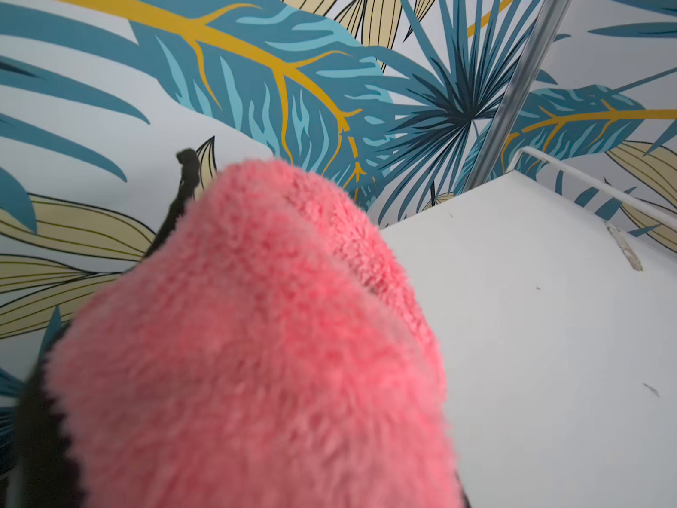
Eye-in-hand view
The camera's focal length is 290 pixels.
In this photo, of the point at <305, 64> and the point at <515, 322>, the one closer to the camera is the point at <515, 322>.
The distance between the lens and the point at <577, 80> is 54.8 cm.
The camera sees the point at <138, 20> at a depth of 22.2 cm.
